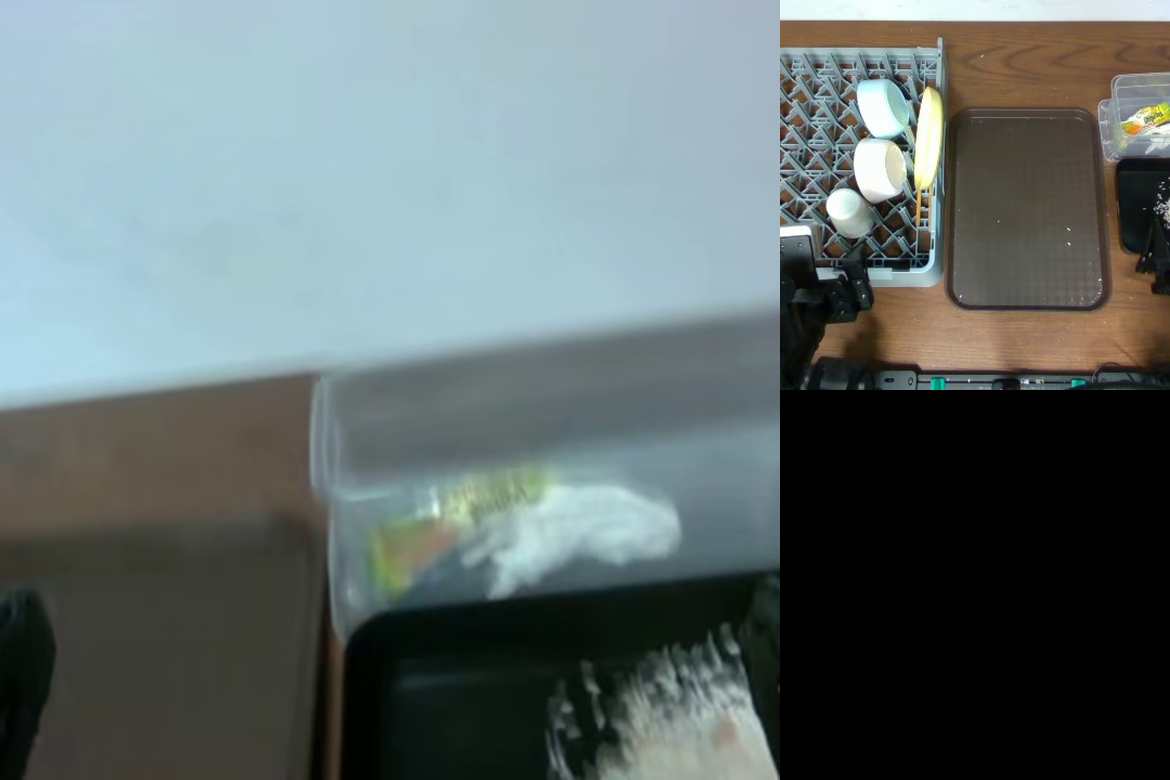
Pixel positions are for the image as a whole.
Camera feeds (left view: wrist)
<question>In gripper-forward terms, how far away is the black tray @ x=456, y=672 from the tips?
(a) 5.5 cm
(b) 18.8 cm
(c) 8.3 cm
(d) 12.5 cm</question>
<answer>(b)</answer>
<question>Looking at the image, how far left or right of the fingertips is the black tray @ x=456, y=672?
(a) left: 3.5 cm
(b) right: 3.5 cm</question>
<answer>(b)</answer>
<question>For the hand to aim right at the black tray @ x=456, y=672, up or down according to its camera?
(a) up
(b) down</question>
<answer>(b)</answer>
